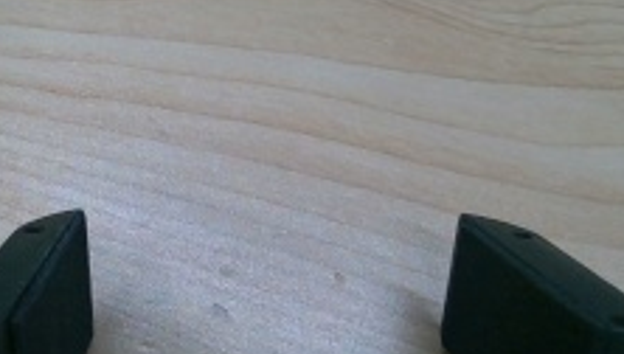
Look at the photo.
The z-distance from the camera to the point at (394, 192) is 13 cm.
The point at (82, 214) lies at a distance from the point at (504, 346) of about 6 cm.
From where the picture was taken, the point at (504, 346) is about 8 cm away.
